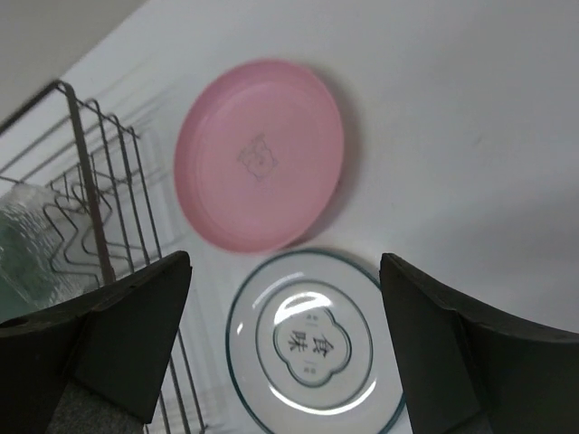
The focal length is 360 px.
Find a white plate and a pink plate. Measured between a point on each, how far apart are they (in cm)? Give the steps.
White plate: at (312, 361), depth: about 32.9 cm
Pink plate: at (260, 151), depth: about 37.6 cm
Offset across the image: about 21.0 cm
Depth offset = 37.6 - 32.9 = 4.7 cm
Distance = sqrt(offset across the image^2 + depth offset^2) = sqrt(21.0^2 + 4.7^2) = 21.5 cm
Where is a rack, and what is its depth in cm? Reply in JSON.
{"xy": [89, 171], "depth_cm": 33.3}
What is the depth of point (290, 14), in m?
0.382
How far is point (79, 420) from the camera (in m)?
0.077
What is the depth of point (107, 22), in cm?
49.2
